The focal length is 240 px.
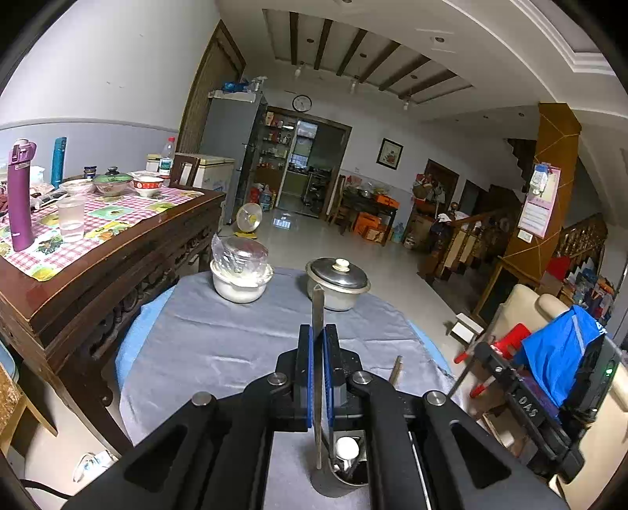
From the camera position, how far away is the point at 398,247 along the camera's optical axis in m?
4.58

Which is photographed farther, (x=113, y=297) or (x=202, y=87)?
(x=202, y=87)

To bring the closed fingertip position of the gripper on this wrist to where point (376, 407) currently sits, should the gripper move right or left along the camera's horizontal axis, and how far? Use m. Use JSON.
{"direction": "right", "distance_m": 0.019}

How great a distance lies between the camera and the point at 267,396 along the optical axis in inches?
2.72

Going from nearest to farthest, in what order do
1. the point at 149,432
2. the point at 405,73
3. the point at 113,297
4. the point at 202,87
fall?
the point at 149,432, the point at 113,297, the point at 202,87, the point at 405,73

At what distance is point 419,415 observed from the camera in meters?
0.06

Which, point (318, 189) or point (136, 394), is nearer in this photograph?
point (136, 394)

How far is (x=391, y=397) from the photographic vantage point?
0.218ft

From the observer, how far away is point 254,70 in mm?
3043

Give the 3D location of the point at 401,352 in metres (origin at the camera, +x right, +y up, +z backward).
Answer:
(0.251, -0.239, -0.629)

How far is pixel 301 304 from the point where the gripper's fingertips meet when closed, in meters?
0.60

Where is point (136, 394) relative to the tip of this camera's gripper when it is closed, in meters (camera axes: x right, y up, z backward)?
(-0.307, -0.184, -0.160)

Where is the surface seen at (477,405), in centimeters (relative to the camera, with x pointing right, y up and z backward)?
(109.4, -90.8, -113.8)

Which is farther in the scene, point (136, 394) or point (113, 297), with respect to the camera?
point (113, 297)

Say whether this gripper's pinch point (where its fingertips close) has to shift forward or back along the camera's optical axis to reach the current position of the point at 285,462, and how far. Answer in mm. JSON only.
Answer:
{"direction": "forward", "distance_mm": 157}

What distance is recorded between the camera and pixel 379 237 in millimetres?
4405

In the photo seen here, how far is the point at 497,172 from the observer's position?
429.4 centimetres

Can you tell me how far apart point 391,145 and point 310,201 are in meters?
2.11

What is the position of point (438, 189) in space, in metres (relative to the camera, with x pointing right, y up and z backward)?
(2.820, 1.793, -4.704)

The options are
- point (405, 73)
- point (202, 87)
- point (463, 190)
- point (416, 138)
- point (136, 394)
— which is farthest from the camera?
point (463, 190)

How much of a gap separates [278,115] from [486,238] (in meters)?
4.32

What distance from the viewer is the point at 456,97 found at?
2309mm

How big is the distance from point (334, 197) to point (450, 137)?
3.07 metres

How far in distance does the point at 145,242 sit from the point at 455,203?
3575 millimetres

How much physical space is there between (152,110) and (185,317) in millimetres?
1897

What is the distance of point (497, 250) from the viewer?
288.4 cm

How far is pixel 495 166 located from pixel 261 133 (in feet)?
17.55
